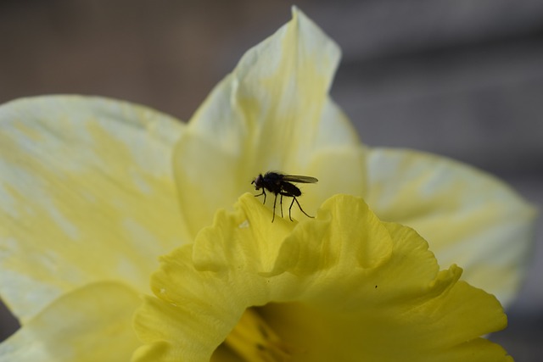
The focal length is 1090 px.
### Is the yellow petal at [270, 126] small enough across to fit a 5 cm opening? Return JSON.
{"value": true}

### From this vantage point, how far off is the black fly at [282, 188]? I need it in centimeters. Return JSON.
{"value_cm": 10.8}

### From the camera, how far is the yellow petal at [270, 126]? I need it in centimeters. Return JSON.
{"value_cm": 11.8}

